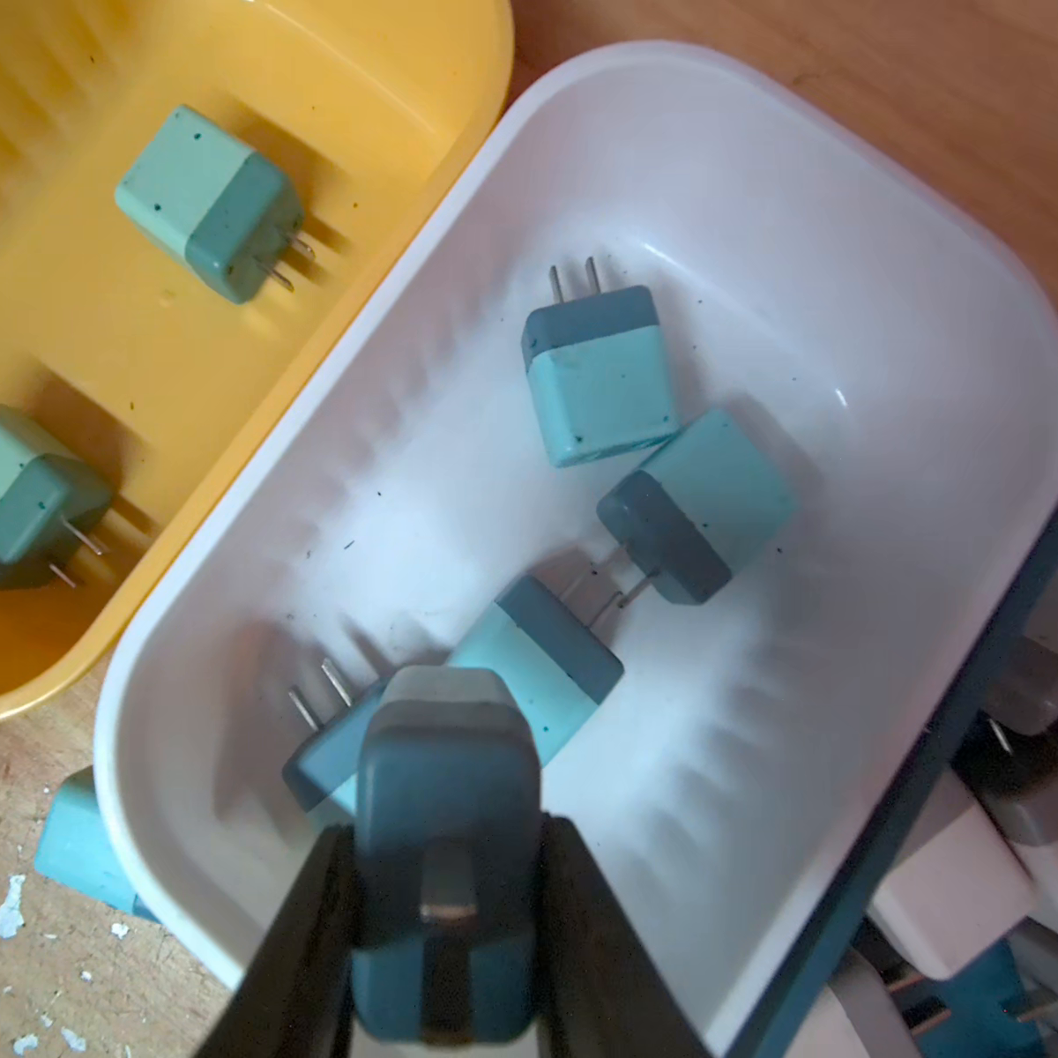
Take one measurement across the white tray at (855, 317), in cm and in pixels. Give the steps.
Real size ~ 16.2 cm
Edges: (297, 400), (886, 783)
Size in pixels = sqrt((886 - 297)**2 + (783 - 400)**2) = 703 px
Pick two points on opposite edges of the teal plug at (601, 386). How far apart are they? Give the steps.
Real size ~ 4.7 cm
Edges: (580, 299), (618, 453)
Size in pixels = sqrt((618 - 580)**2 + (453 - 299)**2) = 159 px
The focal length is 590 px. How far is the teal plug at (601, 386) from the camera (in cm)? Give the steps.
Distance from the camera = focal length * real size / size in pixels = 590 * 4.7 / 159 = 17.4 cm
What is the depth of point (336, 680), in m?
0.201
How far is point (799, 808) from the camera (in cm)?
14.9
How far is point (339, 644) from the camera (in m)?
0.203
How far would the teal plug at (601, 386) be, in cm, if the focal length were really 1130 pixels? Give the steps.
Distance from the camera = focal length * real size / size in pixels = 1130 * 4.7 / 159 = 33.4 cm
